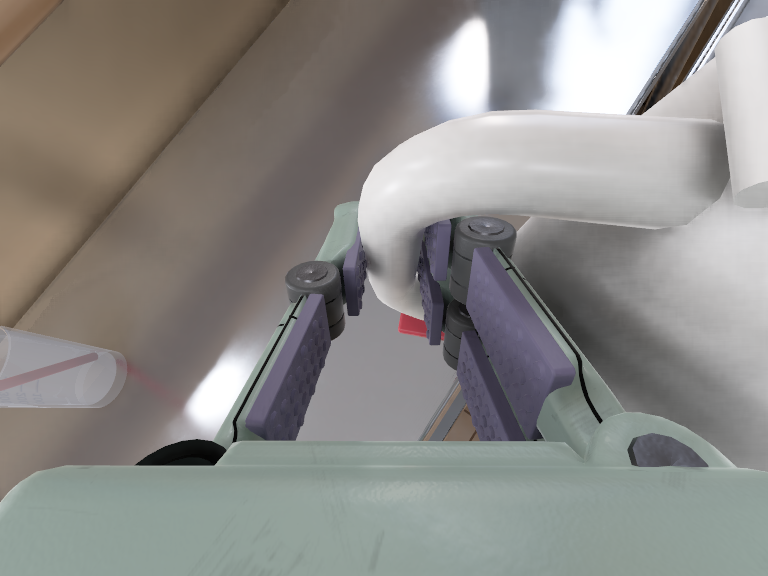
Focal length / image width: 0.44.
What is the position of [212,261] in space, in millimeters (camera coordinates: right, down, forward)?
(-230, -36, 479)

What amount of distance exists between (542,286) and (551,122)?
55mm

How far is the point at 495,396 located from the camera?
80 mm

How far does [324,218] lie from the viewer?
0.450 meters

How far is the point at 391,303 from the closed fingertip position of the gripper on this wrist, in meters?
0.033

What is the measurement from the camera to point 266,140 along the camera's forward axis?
0.531 meters

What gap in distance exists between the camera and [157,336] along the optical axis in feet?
1.515

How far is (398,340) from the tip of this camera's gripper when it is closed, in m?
0.248

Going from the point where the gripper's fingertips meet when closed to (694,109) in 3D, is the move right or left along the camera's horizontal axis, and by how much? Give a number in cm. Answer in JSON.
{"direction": "right", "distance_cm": 5.7}

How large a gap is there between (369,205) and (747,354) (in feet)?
0.249

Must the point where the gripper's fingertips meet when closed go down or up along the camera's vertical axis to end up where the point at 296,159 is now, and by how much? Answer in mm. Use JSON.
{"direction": "up", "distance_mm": 164}

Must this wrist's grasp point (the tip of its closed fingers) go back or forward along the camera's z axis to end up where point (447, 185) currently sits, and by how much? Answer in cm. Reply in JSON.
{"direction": "back", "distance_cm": 6.0}

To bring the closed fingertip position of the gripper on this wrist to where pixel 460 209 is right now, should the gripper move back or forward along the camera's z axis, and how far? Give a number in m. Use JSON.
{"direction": "back", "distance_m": 0.056}

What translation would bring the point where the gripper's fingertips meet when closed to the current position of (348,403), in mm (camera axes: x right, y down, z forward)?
(-40, 132, 231)

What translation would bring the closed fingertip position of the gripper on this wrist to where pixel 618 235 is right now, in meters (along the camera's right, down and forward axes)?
(0.049, 0.004, -0.050)

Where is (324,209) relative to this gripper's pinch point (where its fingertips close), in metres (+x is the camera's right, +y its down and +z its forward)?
(-0.080, -0.084, 0.325)

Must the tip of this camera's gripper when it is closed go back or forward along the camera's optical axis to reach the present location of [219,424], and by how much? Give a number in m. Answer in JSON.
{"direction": "forward", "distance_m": 0.264}

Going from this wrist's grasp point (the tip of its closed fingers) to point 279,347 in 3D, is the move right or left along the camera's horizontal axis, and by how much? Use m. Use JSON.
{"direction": "left", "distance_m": 0.026}

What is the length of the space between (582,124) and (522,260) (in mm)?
68

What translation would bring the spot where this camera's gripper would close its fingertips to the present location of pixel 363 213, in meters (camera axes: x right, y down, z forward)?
(-0.009, -0.003, -0.037)
